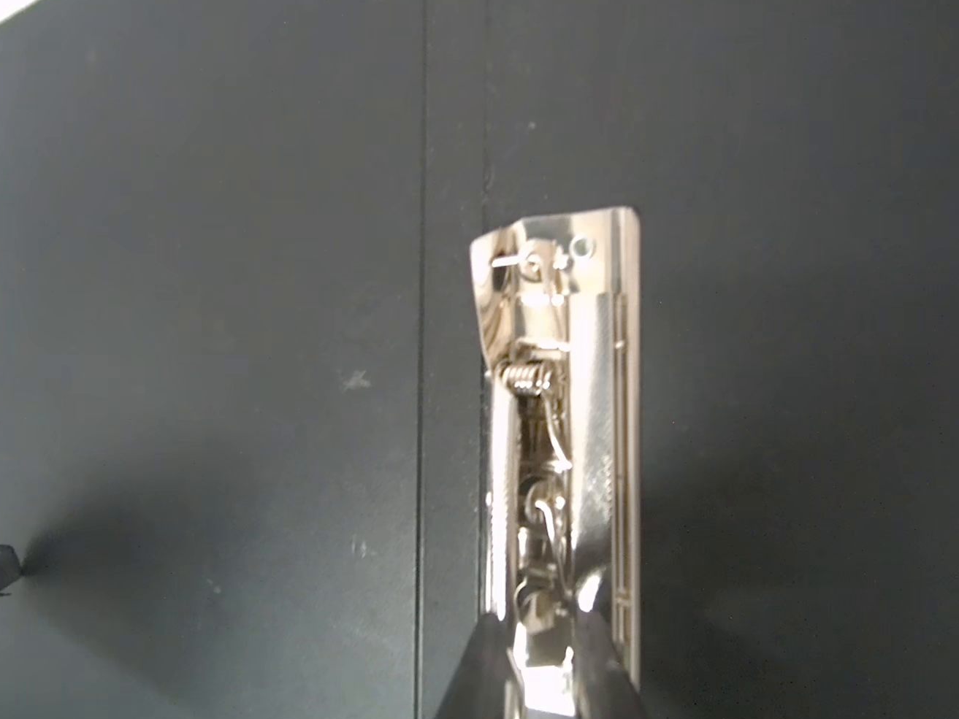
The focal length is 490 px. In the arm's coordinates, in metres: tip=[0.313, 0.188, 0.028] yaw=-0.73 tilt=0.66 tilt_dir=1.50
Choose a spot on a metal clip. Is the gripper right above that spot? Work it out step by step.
Metal clip: at (564, 404)
Going straight down, the gripper lands at: (542, 619)
Error right in the picture ≈ 0.005 m
Error up in the picture ≈ 0.041 m
Picture right, in the arm's axes = (cos(yaw), sin(yaw)) = (cos(-0.73), sin(-0.73)) = (0.745, -0.667)
Picture up, in the arm's axes = (-sin(yaw), cos(yaw)) = (0.667, 0.745)
Move = error right × picture right + error up × picture up = 0.005 × (0.745, -0.667) + 0.041 × (0.667, 0.745) = (0.031, 0.027) m
Goal = tip + move = (0.313, 0.188) + (0.031, 0.027) = (0.344, 0.215) m
Distance to move = √(0.031² + 0.027²) = 0.041 m
Lined up (within 0.02 m)? 0.041 ≥ 0.02, so no
